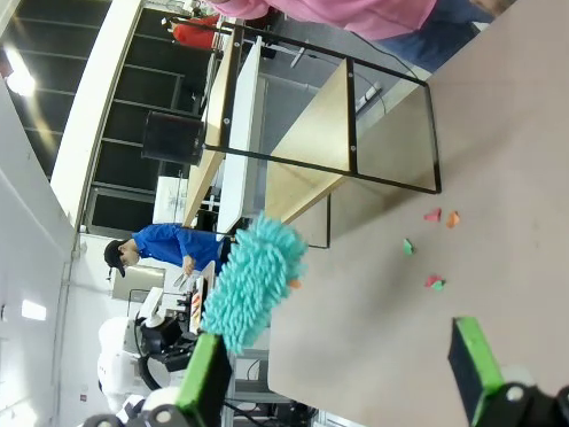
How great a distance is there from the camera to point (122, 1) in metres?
5.142

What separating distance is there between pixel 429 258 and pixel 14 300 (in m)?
3.644

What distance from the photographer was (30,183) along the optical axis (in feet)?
10.283

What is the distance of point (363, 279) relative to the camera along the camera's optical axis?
0.777 meters

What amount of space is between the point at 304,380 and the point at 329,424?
25.5 cm

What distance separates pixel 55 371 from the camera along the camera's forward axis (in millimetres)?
4357

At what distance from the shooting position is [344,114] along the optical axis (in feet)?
1.867

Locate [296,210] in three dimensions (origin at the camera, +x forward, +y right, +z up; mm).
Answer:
(693, 20, 5)

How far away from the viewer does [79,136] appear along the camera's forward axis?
15.801 feet

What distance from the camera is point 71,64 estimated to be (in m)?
4.889

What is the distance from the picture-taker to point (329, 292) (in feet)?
2.946

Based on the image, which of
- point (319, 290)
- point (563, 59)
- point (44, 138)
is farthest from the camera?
point (44, 138)

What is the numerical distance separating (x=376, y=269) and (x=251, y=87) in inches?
62.39

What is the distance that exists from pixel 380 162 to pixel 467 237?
0.954 ft

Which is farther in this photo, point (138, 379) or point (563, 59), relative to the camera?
point (138, 379)

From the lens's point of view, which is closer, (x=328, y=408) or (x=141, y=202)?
(x=328, y=408)

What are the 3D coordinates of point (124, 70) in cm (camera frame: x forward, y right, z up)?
(515.8, -215.8, 193.4)

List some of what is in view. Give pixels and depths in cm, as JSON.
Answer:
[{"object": "shelf", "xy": [325, 126], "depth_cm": 61.8}]
